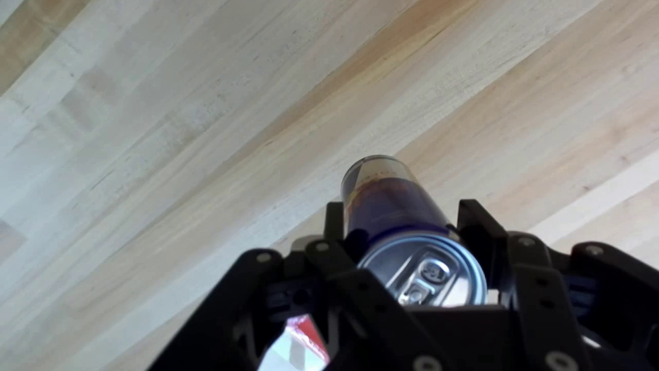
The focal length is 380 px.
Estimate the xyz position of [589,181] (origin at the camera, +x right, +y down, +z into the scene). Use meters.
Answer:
(0.270, -0.006, 0.395)

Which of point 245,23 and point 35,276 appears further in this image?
point 35,276

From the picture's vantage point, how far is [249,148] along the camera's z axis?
0.366m

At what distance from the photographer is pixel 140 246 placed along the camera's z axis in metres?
0.406

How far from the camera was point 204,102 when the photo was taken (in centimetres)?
34.7

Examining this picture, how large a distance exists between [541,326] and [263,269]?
2.82 inches

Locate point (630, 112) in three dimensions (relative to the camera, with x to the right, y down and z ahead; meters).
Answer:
(0.290, -0.072, 0.367)

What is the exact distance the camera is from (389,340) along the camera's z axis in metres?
0.076

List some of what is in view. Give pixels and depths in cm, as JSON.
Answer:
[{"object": "can", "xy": [394, 208], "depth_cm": 15.5}]

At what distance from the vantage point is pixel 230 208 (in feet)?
1.285

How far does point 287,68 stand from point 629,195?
38.1 centimetres

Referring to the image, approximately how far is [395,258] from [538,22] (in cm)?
30.5

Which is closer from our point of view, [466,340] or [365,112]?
[466,340]

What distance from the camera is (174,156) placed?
367 millimetres

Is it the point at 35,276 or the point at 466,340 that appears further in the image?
the point at 35,276

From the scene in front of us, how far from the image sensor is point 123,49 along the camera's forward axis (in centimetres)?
32.6

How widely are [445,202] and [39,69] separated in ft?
1.310

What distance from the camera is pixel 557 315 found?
86 mm
